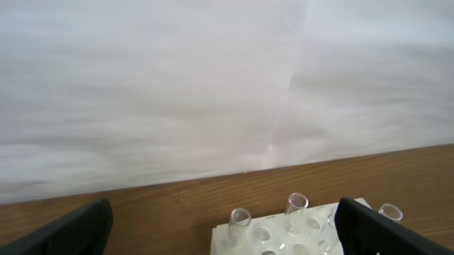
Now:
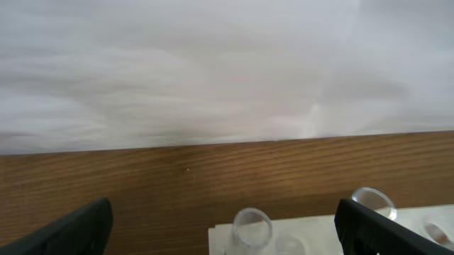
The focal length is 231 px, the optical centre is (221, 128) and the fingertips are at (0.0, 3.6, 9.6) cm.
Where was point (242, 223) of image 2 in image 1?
[234, 218]
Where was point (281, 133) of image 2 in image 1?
[248, 166]
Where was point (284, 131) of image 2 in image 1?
[250, 165]
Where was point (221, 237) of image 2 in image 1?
[221, 232]
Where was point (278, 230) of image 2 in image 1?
[253, 223]
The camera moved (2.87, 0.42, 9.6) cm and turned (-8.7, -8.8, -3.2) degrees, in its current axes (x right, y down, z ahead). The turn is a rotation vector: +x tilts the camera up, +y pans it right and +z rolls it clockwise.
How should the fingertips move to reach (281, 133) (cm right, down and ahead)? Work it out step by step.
In image 1: (248, 166)
Lens distortion: small
With the camera's turn undone = (248, 166) rotated by (8.7, 8.8, 3.2) degrees = (283, 134)
Parallax in x = 283 - 281 = 2 px, too small to triangulate
Depth: about 29.6 cm
Right of the camera = (x - centre x) * depth / focal length = (281 - 221) * 29.6 / 231 = 7.7 cm
Down from the camera = (y - centre y) * depth / focal length = (133 - 128) * 29.6 / 231 = 0.6 cm
Offset = (right, down, depth) - fingertips = (7.7, 0.6, 29.6) - (0.0, 3.6, 9.6) = (7.7, -3.0, 20.0) cm
Between the fingers? no
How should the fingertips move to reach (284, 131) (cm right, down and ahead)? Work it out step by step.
In image 1: (250, 165)
Lens distortion: small
With the camera's turn undone = (250, 165) rotated by (8.7, 8.8, 3.2) degrees = (285, 133)
Parallax in y = 133 - 131 = 2 px, too small to triangulate
Depth: about 29.3 cm
Right of the camera = (x - centre x) * depth / focal length = (284 - 221) * 29.3 / 231 = 8.0 cm
Down from the camera = (y - centre y) * depth / focal length = (131 - 128) * 29.3 / 231 = 0.4 cm
Offset = (right, down, depth) - fingertips = (8.0, 0.4, 29.3) - (0.0, 3.6, 9.6) = (8.0, -3.2, 19.7) cm
Between the fingers? no
